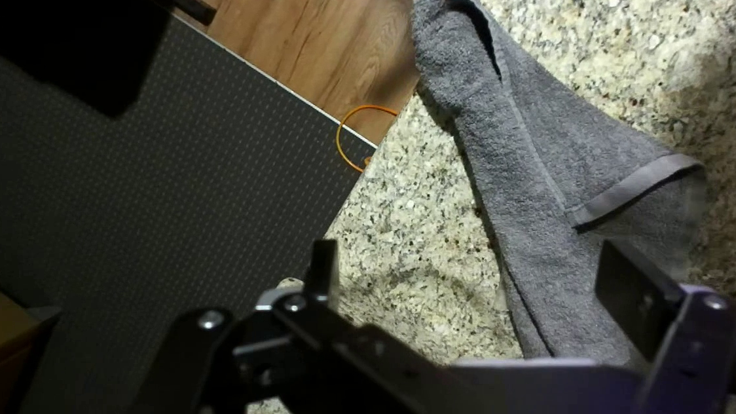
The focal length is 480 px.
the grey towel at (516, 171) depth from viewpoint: 45.0 centimeters
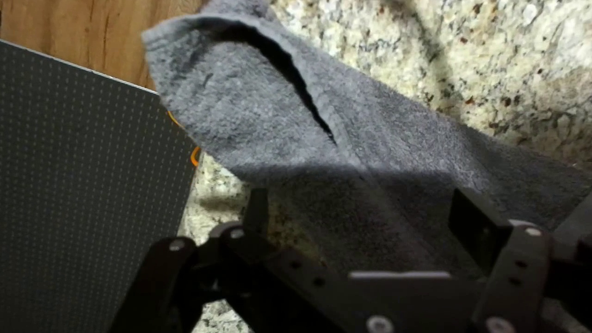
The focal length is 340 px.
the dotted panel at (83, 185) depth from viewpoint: 118.7 centimeters
